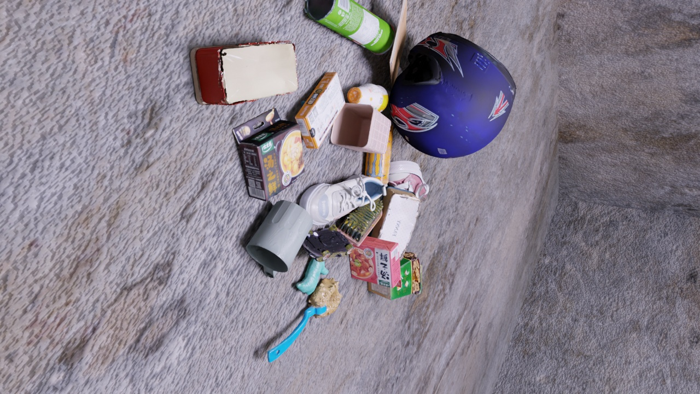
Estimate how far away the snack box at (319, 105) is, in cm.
96.7
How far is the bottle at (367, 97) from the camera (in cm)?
108.6
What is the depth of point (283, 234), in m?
0.87
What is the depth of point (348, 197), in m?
1.01
